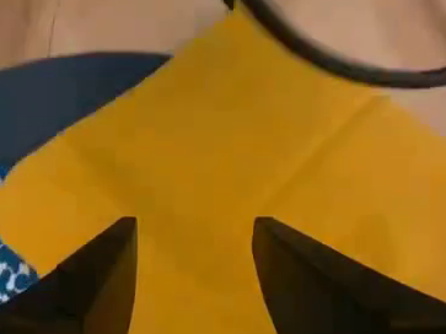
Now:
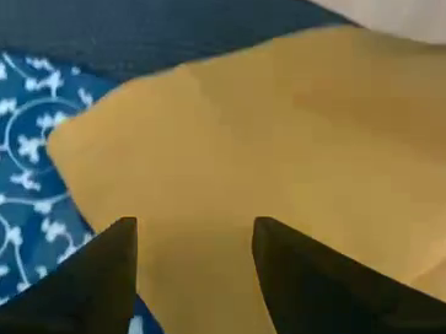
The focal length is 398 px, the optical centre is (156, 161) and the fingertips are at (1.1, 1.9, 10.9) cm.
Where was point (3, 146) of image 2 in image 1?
out of view
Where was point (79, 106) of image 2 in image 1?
out of view
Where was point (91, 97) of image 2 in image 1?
[0, 178]
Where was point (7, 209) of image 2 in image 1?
out of view
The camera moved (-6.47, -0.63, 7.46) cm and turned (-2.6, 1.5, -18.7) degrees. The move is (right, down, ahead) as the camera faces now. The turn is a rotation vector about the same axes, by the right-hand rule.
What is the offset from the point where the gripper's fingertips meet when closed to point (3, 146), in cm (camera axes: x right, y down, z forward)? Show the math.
Same point in image 1: out of view, so can't triangulate
Estimated depth ≈ 13.5 cm
Right of the camera = (x − centre x) × depth / focal length = (3 − 156) × 13.5 / 398 = -5.2 cm
Down from the camera = (y − centre y) × depth / focal length = (146 − 161) × 13.5 / 398 = -0.5 cm
Offset = (right, down, depth) − fingertips = (-5.2, -0.5, 13.5) − (1.1, 1.9, 10.9) = (-6.3, -2.4, 2.6) cm
Would the fingertips close on that exact spot? no
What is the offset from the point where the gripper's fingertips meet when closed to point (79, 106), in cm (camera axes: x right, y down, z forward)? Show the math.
Same point in image 1: out of view, so can't triangulate
Estimated depth ≈ 13.8 cm
Right of the camera = (x − centre x) × depth / focal length = (79 − 156) × 13.8 / 398 = -2.7 cm
Down from the camera = (y − centre y) × depth / focal length = (106 − 161) × 13.8 / 398 = -1.9 cm
Offset = (right, down, depth) − fingertips = (-2.7, -1.9, 13.8) − (1.1, 1.9, 10.9) = (-3.8, -3.8, 2.9) cm
Would the fingertips close on that exact spot? no
